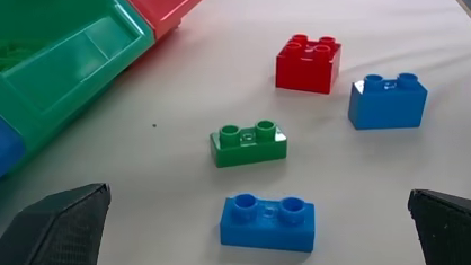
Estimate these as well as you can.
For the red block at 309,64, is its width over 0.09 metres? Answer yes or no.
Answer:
No
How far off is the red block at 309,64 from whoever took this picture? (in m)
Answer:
0.25 metres
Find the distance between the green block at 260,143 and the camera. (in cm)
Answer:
20 centimetres
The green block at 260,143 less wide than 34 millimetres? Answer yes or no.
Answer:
Yes
